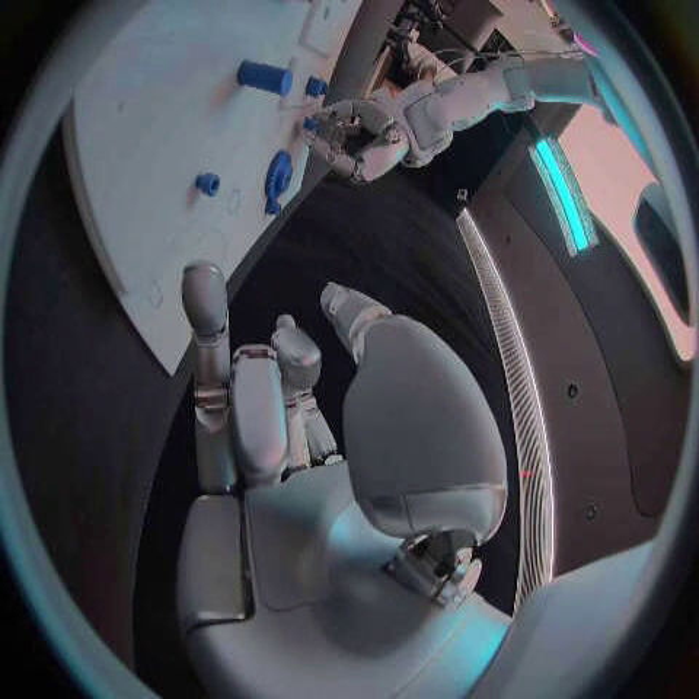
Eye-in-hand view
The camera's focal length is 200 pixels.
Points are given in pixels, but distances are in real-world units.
Prompt: What is the distance between the point at x=248, y=259 and the point at x=175, y=315, measured point to point?
Response: 0.184 m

Prompt: closest to cam between the point at x=226, y=149 and the point at x=248, y=259?
Response: the point at x=226, y=149

Prompt: Could you estimate how far the point at x=254, y=195 is from the camera?
Response: 0.205 m

Prompt: Work out how far the point at x=188, y=195 is from the point at x=226, y=149.
Response: 0.048 m

